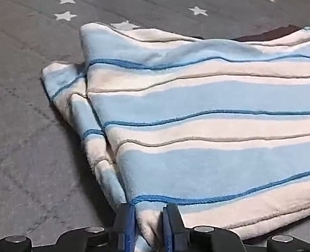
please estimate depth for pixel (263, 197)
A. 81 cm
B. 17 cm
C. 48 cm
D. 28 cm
B.
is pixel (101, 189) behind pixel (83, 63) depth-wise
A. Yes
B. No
B.
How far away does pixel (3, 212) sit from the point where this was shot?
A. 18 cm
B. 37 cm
A.
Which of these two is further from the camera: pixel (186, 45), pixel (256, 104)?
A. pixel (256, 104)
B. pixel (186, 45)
B.
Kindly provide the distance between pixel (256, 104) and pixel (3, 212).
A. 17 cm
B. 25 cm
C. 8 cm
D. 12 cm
A.
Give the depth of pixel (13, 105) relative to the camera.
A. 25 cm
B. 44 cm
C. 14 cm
A.
